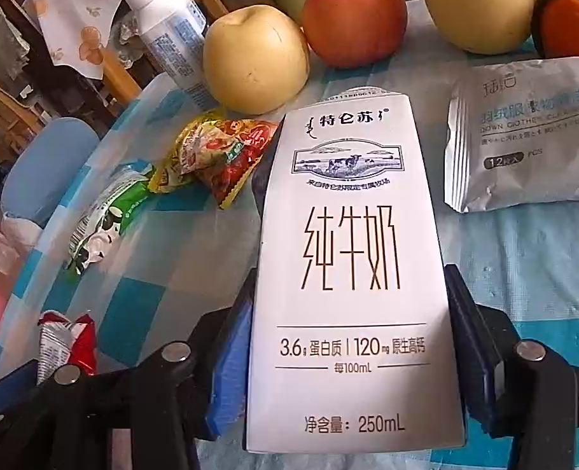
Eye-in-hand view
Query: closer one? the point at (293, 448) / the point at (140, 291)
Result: The point at (293, 448).
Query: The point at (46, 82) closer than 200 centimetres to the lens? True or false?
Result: True.
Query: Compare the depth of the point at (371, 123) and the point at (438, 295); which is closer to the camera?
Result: The point at (438, 295).
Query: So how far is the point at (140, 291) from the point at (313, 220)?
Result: ~17.2 centimetres.
